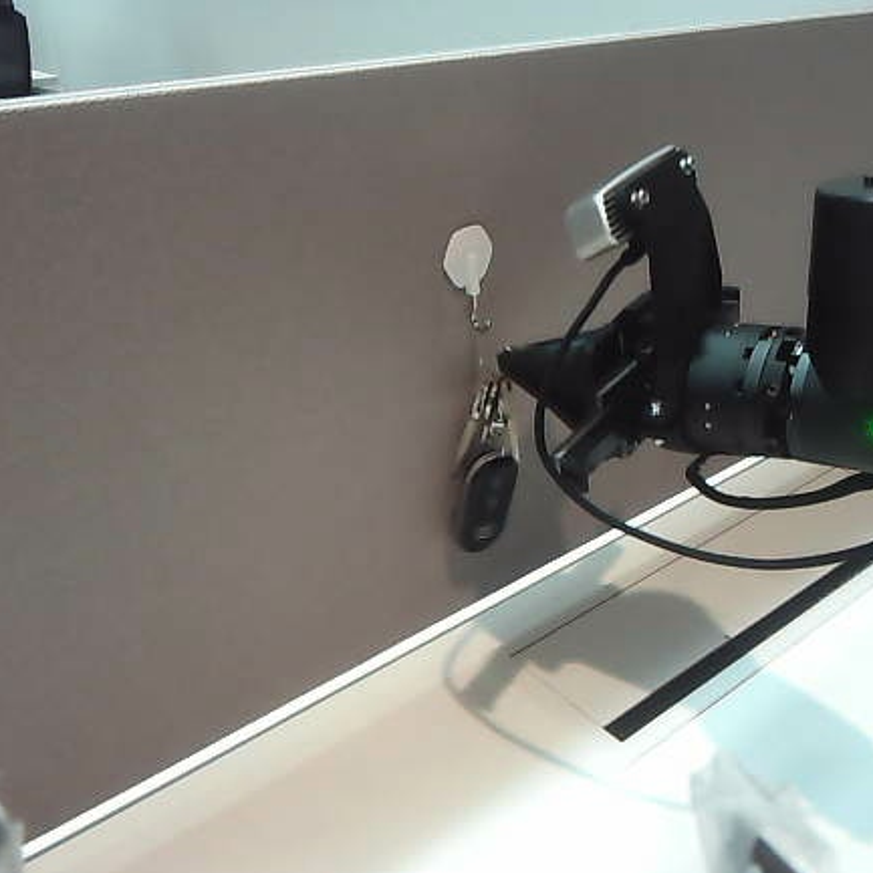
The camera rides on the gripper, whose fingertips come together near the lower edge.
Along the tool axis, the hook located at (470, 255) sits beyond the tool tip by 398mm.
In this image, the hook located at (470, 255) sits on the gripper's right.
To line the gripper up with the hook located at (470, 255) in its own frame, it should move 17mm to the right and 43mm down.
